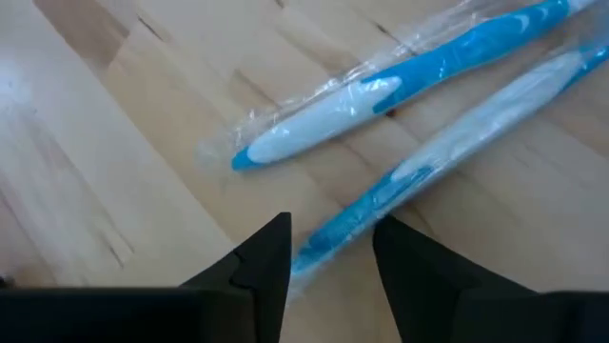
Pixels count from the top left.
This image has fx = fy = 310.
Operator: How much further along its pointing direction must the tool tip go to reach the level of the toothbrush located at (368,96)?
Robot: 0.009 m
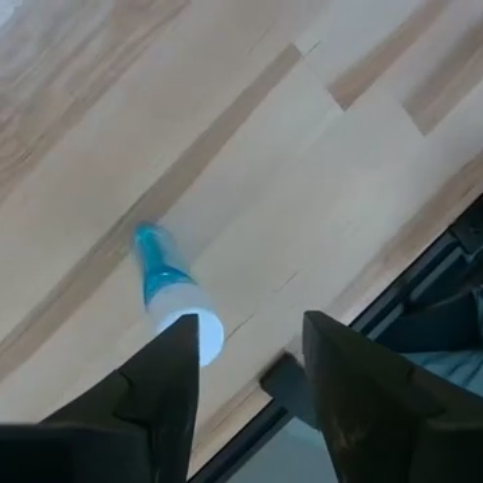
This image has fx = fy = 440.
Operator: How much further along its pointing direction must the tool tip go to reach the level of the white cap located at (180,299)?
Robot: 0.030 m
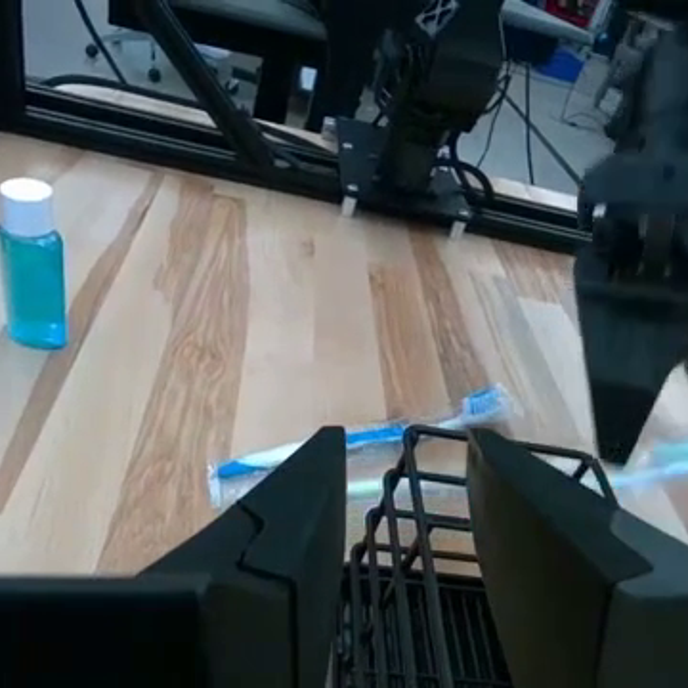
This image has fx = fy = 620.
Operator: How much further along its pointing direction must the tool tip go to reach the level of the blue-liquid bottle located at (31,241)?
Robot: 0.202 m
